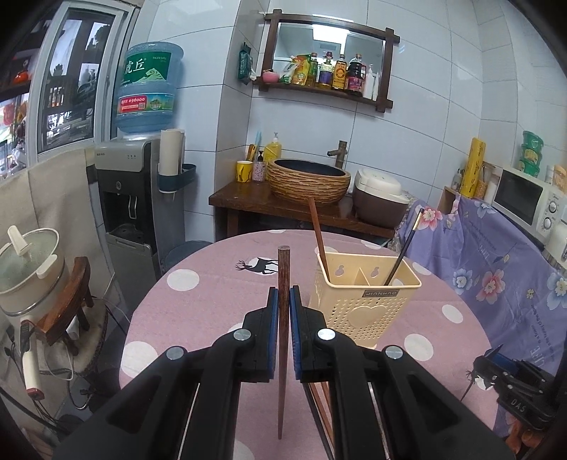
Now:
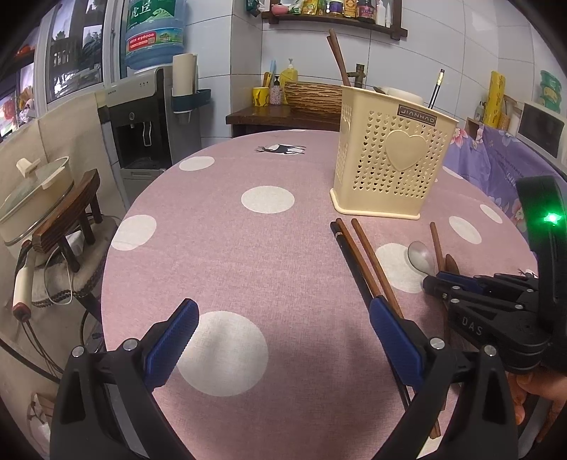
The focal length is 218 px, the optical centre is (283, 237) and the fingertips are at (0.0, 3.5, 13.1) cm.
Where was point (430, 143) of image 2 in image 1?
[390, 307]
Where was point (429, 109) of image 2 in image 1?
[394, 277]
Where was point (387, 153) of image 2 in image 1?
[348, 320]
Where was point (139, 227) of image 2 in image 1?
[143, 356]
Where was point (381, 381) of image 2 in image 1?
out of view
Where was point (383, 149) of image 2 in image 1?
[346, 319]
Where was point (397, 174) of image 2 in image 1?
[356, 330]
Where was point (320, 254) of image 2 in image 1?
[289, 393]
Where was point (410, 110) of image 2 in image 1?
[374, 292]
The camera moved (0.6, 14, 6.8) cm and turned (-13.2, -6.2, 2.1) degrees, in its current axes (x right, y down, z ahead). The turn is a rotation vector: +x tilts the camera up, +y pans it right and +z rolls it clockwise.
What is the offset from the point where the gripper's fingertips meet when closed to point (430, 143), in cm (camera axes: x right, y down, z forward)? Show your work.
Match in image 1: (390, 307)
Lens distortion: too large to triangulate
Depth ≈ 19.5 cm
Right of the camera ≈ 17.2 cm
Down from the camera ≈ -11.0 cm
From the fingertips = (right, down, depth) - fingertips = (17.2, -11.0, 19.5) - (0.0, 3.5, 13.1) = (17.2, -14.5, 6.4) cm
If I closed now, would that point be between the fingertips? no
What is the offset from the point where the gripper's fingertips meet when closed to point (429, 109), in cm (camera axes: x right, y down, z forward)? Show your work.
Match in image 1: (394, 277)
Lens distortion: too large to triangulate
Depth ≈ 16.6 cm
Right of the camera ≈ 15.8 cm
Down from the camera ≈ -14.0 cm
From the fingertips = (right, down, depth) - fingertips = (15.8, -14.0, 16.6) - (0.0, 3.5, 13.1) = (15.8, -17.5, 3.5) cm
If I closed now, would that point be between the fingertips? no
